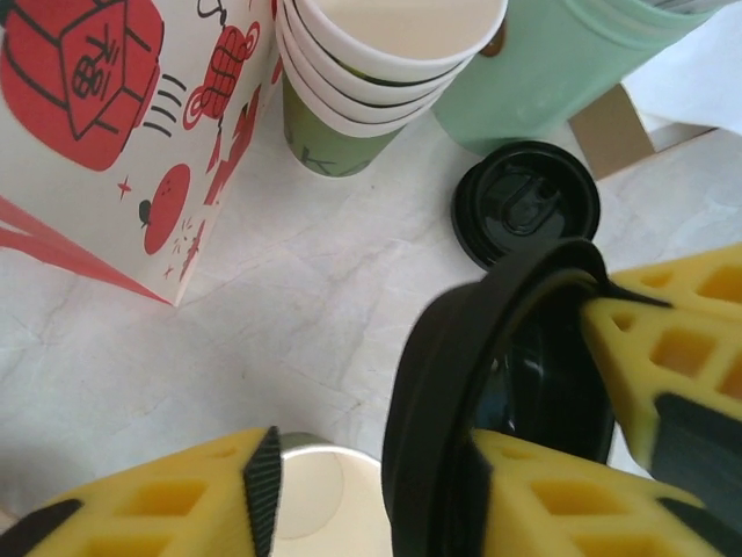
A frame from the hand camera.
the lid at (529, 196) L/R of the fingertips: right
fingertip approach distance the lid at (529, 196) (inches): 9.8
